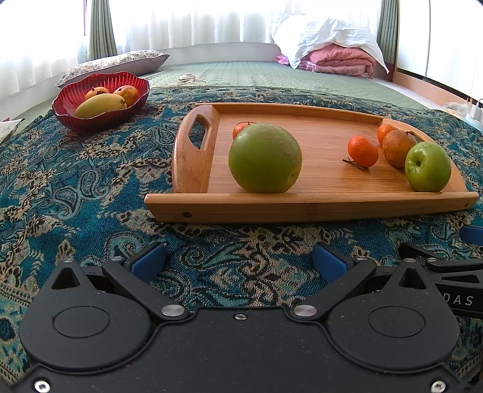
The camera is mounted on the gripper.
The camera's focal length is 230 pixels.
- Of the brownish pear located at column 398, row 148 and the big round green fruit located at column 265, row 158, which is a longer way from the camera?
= brownish pear
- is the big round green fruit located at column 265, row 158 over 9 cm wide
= no
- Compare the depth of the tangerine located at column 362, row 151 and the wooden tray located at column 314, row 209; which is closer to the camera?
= wooden tray
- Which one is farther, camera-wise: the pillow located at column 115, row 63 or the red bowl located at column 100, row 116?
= pillow
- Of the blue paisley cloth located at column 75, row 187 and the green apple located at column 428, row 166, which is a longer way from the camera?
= blue paisley cloth
